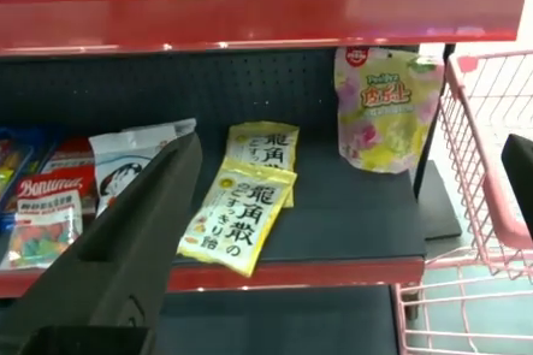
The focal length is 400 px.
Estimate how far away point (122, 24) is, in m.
0.275
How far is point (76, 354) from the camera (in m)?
0.062
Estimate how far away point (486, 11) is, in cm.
27.6
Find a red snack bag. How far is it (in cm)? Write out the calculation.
Pixel: (52, 191)
Endpoints: (37, 268), (59, 170)
Apparent size = √((59 − 37)² + (268 − 170)²) = 100 px
Actual size ≈ 15.6 cm
Depth = focal length × actual size / apparent size = 400 × 15.6 / 100 = 62.4 cm
